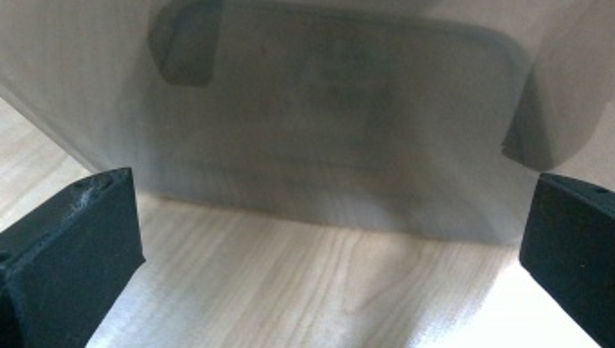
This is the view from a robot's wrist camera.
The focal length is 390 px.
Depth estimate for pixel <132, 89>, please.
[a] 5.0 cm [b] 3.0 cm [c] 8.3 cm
[c] 8.3 cm

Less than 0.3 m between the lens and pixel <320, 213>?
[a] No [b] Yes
[b] Yes

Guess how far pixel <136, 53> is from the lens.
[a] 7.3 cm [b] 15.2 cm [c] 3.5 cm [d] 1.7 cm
[a] 7.3 cm

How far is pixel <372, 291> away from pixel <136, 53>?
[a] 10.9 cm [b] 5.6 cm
[a] 10.9 cm

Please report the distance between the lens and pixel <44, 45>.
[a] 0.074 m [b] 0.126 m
[a] 0.074 m

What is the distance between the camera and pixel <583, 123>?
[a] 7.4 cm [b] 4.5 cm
[a] 7.4 cm

